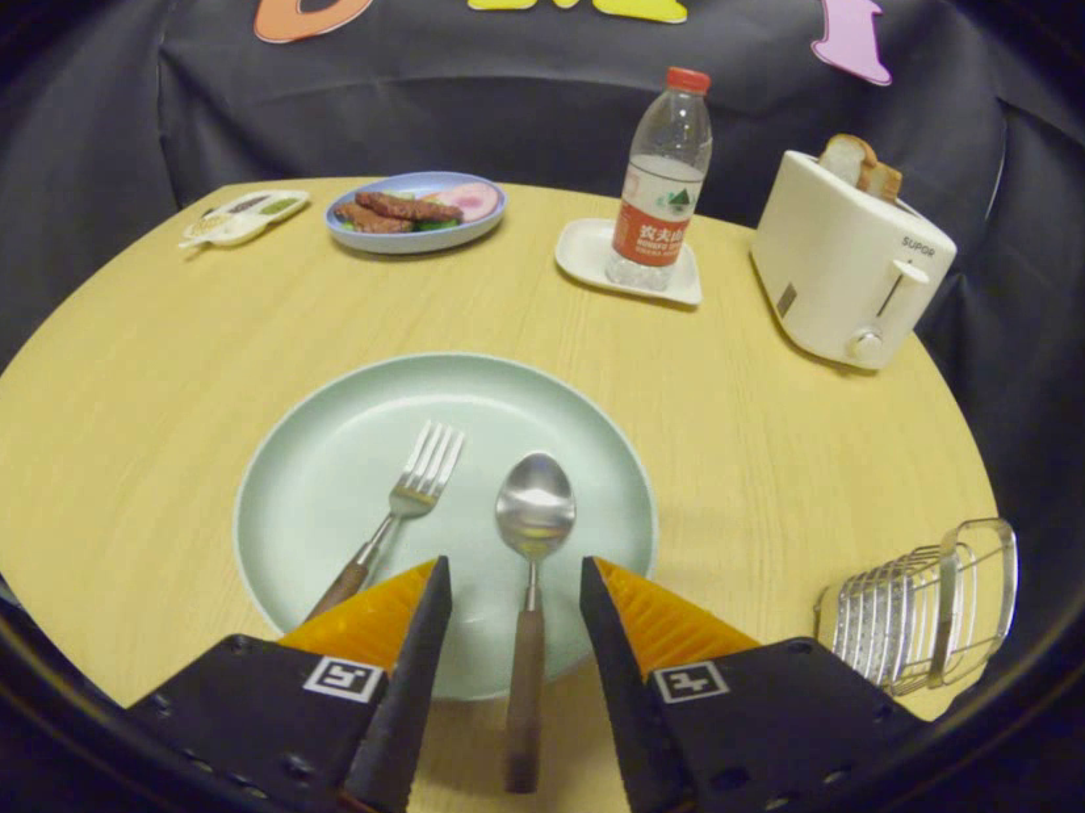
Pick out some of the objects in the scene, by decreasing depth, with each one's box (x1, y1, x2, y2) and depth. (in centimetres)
1. blue oval plate: [324, 171, 507, 255], 48.2 cm
2. plastic water bottle: [606, 67, 712, 290], 24.8 cm
3. white toaster: [751, 151, 956, 369], 24.6 cm
4. metal fork: [306, 422, 465, 620], 22.0 cm
5. light green plate: [234, 353, 657, 700], 19.9 cm

